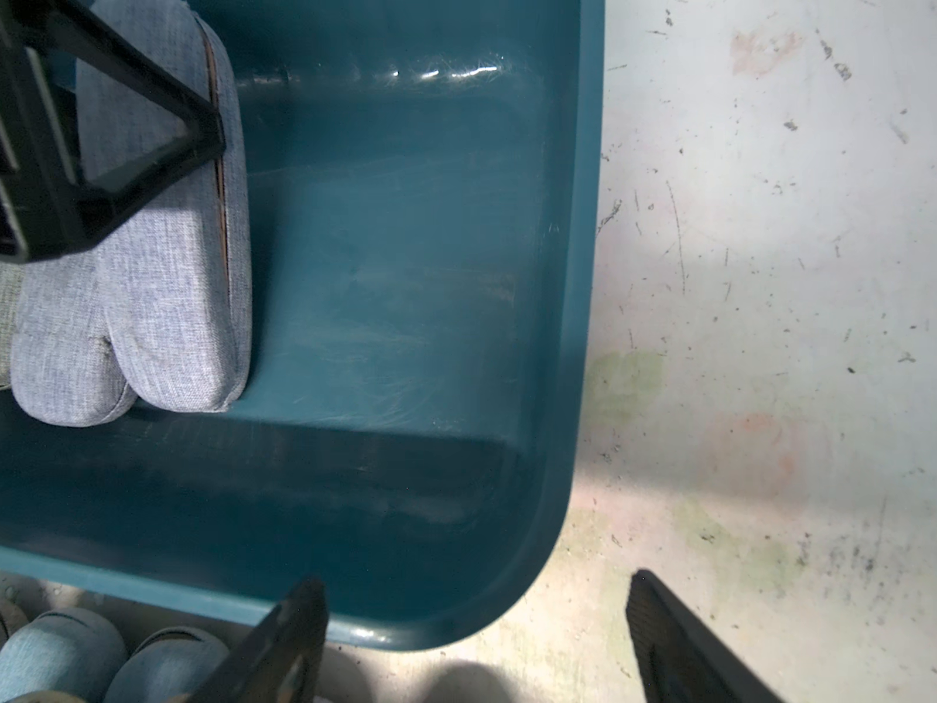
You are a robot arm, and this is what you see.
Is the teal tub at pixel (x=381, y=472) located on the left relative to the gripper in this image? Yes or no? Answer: Yes.
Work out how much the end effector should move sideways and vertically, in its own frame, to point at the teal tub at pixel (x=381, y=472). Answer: 4.0 cm left / 4.1 cm down.
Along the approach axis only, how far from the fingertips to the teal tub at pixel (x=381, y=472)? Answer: 8.3 cm.
